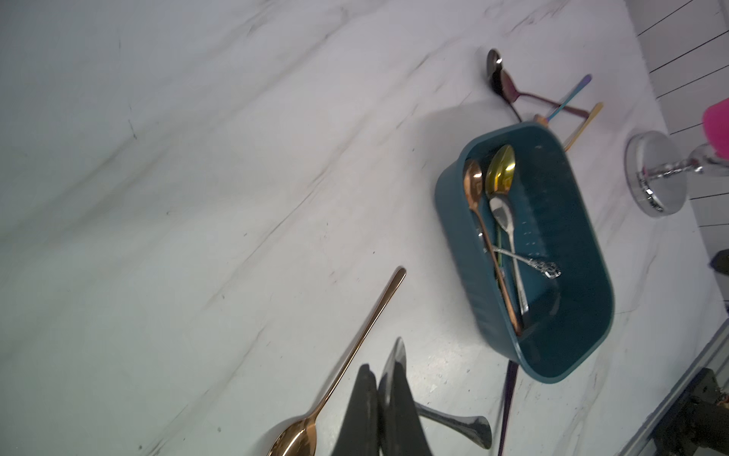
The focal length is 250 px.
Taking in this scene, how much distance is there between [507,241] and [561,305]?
0.109 m

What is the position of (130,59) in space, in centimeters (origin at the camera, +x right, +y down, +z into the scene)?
(-20.6, -13.1, 21.3)

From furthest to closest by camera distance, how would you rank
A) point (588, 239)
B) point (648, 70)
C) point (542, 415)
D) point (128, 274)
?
point (648, 70) → point (542, 415) → point (588, 239) → point (128, 274)

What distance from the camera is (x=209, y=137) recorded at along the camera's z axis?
22.7 cm

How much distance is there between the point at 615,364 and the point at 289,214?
1.662ft

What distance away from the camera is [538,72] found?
39.1cm

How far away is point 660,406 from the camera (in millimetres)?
414

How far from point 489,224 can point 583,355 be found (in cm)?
16.1

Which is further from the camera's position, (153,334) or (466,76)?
(466,76)

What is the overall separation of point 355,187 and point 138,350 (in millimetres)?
218

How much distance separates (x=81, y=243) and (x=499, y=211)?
39.1cm

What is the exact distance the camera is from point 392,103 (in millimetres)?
296

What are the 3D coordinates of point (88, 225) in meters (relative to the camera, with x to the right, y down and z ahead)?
(-0.218, -0.003, 0.193)

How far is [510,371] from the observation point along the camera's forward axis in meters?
0.313

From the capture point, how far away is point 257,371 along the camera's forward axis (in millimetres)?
222

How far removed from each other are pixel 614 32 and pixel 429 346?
63.8cm

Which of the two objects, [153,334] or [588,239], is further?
[588,239]

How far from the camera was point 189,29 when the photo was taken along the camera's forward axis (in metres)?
0.231

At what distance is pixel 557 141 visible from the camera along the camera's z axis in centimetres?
28.9

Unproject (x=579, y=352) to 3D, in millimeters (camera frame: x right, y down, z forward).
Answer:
(221, 127, 280)

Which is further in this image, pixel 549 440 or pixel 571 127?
pixel 571 127

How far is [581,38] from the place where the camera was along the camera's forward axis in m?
0.441

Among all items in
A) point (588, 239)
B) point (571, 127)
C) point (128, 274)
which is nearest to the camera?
point (128, 274)
